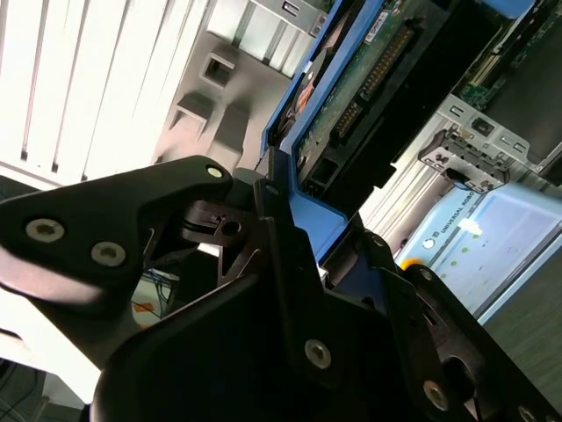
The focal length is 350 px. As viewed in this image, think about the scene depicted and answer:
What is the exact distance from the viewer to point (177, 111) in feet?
1.297

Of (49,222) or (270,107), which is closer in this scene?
(49,222)

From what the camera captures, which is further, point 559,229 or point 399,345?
point 559,229

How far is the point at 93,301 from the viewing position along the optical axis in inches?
2.52

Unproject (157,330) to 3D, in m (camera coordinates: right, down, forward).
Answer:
(-0.022, 0.022, 0.063)

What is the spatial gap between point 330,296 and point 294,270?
0.014 metres

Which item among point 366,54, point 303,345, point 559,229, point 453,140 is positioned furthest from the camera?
point 559,229

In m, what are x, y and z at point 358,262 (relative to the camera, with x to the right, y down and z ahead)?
(0.027, 0.018, 0.119)

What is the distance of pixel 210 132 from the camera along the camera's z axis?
443mm

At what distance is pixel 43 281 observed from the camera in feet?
0.202

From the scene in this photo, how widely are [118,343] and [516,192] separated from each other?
536 millimetres

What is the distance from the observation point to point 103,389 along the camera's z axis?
0.052 meters

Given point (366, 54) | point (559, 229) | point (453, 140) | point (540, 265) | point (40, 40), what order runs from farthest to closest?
point (540, 265), point (559, 229), point (40, 40), point (453, 140), point (366, 54)

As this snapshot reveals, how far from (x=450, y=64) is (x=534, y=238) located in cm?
53.4

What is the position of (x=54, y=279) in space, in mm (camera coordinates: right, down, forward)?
(-40, 12, 61)

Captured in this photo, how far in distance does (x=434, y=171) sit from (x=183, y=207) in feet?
1.501

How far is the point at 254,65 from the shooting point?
404mm

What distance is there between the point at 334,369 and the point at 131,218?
5.3 cm

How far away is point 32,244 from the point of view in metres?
0.062

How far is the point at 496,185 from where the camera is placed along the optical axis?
0.350 m

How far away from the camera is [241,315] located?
2.90 inches

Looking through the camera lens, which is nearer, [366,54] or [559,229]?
[366,54]

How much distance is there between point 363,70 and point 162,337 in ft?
0.354
